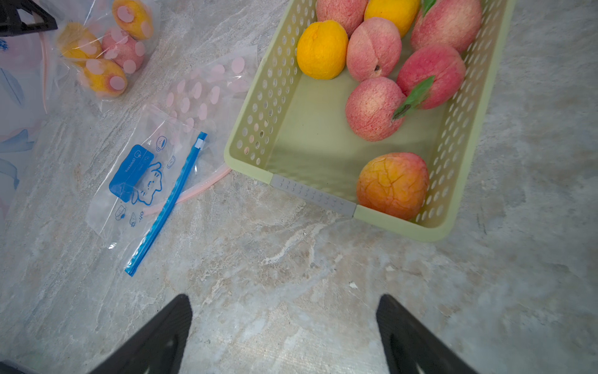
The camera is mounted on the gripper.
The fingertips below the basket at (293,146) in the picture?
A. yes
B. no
A. yes
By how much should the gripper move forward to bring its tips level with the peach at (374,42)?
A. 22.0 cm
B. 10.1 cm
A. 22.0 cm
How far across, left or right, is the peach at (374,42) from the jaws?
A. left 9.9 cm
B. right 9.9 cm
B. right 9.9 cm
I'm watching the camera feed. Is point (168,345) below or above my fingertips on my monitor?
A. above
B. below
B. below
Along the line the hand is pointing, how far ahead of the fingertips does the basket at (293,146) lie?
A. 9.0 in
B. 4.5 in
A. 9.0 in
